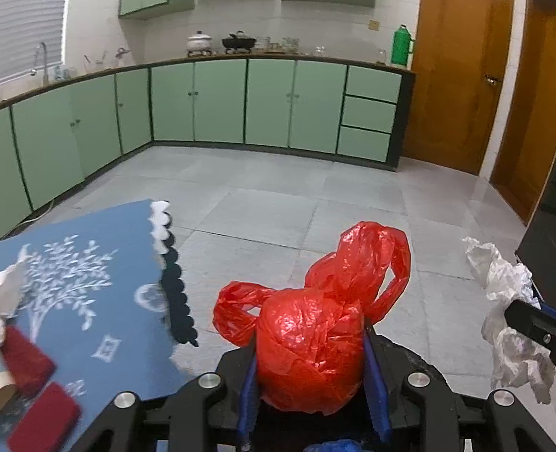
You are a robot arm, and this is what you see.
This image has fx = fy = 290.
Query: Any crumpled red plastic bag in view? Reply YES or NO.
Result: YES
Query: Point to the blue patterned cloth, then give the depth in mm.
Result: column 76, row 287, 255 millimeters
